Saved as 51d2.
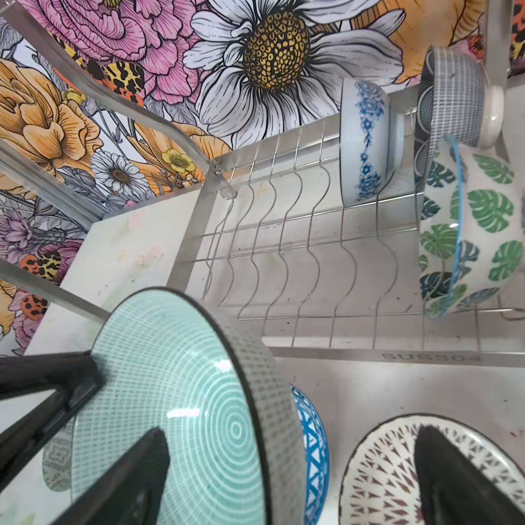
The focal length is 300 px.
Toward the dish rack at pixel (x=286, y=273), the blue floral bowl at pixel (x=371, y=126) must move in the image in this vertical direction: down.
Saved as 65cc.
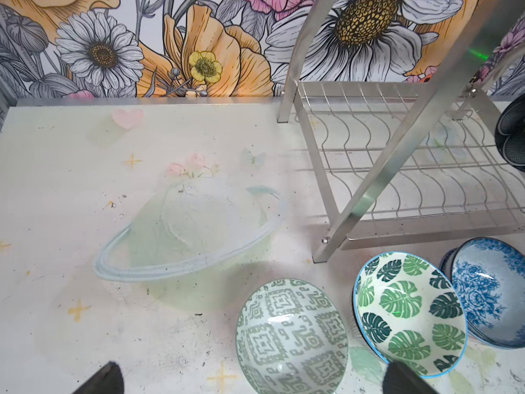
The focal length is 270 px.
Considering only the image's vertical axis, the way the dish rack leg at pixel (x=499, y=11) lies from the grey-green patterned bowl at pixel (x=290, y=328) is up.
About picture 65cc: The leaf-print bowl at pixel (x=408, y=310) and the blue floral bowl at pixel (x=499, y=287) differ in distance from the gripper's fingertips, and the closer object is the leaf-print bowl.
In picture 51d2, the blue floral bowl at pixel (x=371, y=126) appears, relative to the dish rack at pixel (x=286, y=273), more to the right.
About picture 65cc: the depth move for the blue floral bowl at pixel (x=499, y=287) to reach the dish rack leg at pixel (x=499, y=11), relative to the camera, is closer
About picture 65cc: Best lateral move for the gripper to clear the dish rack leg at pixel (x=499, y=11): left.
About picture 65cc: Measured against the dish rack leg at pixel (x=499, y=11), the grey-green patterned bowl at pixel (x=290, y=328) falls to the left in the image.
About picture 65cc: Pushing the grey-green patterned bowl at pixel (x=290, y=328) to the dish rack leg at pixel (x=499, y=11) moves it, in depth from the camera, closer
